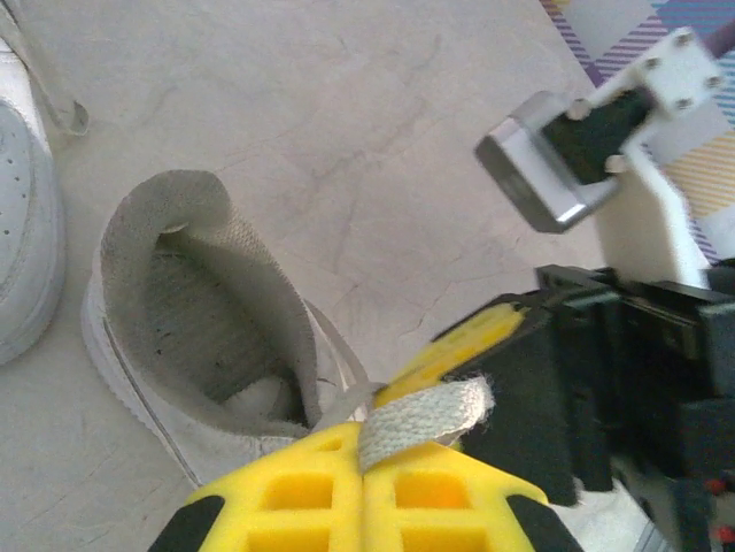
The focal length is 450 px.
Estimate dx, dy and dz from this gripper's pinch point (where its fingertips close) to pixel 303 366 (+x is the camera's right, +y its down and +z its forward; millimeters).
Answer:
(-23, -1, 81)

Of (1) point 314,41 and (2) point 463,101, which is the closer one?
(1) point 314,41

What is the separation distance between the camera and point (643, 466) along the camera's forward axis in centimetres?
12.5

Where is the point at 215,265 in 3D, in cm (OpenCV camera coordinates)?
(-6.1, -0.5, 18.8)

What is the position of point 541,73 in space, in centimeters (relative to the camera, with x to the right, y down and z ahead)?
(21.1, -23.9, 52.3)

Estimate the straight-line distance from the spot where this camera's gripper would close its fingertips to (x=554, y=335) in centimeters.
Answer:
7.0

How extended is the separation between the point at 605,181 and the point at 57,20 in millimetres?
313

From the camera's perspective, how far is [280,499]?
0.07m

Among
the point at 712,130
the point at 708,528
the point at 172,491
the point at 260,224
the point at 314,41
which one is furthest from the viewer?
the point at 712,130

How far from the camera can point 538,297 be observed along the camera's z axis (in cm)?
15.8

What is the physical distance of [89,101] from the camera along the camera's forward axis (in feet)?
0.85

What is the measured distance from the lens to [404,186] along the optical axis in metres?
0.35

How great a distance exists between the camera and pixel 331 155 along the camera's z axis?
331mm

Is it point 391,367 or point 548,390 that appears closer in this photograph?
point 548,390

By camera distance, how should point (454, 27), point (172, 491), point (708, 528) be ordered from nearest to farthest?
1. point (708, 528)
2. point (172, 491)
3. point (454, 27)

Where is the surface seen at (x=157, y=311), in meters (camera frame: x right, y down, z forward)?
(-0.095, 0.016, 0.211)

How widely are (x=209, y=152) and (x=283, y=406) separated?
177mm

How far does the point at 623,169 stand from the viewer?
129 millimetres

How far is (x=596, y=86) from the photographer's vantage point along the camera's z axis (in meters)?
0.64

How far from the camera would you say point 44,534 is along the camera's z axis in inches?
7.41

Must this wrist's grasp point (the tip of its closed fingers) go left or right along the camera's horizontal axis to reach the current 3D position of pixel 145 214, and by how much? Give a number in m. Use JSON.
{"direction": "left", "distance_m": 0.069}

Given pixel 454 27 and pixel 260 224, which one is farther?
pixel 454 27

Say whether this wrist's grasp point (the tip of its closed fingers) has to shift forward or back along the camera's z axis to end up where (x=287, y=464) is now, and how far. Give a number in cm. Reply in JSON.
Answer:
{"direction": "back", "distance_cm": 1.9}

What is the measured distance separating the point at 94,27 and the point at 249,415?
0.861 ft

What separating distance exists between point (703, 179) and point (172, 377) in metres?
0.70

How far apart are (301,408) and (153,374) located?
0.07 metres

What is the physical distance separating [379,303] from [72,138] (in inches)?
8.09
